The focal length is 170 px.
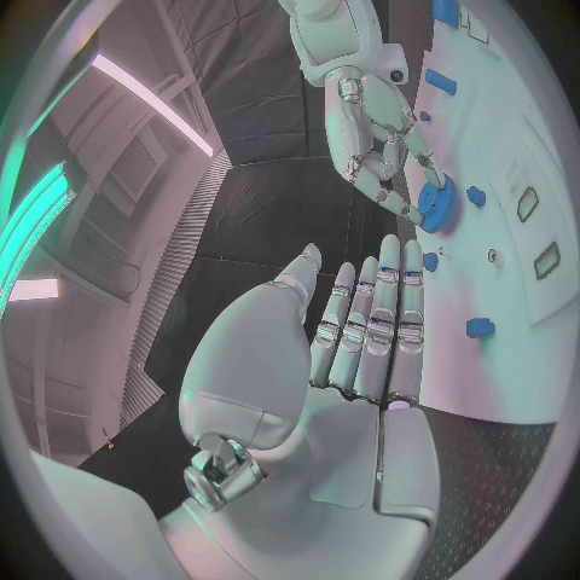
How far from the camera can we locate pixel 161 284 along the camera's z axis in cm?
115.3

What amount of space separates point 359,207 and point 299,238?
13.59 inches

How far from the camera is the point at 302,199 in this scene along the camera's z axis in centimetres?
87.5

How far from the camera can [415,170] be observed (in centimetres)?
22.8

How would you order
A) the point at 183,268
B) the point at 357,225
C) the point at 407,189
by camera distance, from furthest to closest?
1. the point at 183,268
2. the point at 357,225
3. the point at 407,189

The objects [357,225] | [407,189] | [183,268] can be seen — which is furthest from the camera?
[183,268]

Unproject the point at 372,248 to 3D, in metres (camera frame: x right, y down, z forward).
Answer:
(0.372, -0.161, 0.710)

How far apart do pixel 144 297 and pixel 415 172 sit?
1867 mm

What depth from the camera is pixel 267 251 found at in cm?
84.9

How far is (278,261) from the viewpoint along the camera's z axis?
2.675ft

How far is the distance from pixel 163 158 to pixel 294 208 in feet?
7.035

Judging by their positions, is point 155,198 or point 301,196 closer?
point 301,196

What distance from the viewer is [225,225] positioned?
101.8 cm

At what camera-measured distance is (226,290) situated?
0.865 metres

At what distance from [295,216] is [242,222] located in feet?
1.134

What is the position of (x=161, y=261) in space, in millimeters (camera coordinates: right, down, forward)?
(-1239, -225, 1260)

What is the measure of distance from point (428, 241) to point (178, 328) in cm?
117.8

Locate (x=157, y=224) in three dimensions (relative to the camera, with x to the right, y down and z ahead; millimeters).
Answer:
(-1435, -572, 1355)

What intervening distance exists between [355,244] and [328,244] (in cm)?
13.4

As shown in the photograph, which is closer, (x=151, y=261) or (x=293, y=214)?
(x=293, y=214)

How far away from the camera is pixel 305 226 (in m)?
0.827

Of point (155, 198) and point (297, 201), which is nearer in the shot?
point (297, 201)

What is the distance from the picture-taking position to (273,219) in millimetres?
896
